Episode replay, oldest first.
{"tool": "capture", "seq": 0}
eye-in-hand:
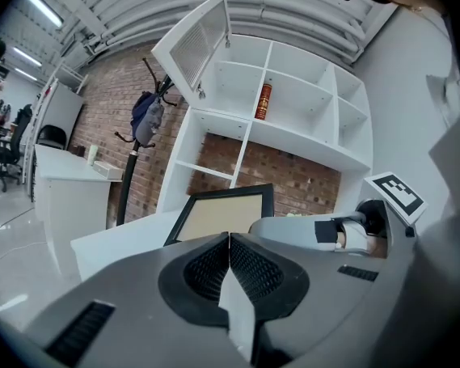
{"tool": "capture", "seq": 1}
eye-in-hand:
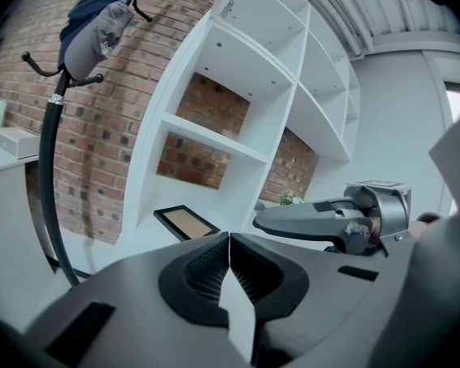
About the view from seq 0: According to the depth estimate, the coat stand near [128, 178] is 58.6 cm from the camera.
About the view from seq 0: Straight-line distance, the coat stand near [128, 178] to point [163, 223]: 40.2 cm.
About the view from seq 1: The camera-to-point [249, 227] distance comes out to 47.7 cm.
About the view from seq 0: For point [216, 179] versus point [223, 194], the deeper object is point [216, 179].
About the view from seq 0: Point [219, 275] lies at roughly 9.5 cm from the camera.
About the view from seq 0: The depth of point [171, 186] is 53.1 cm.
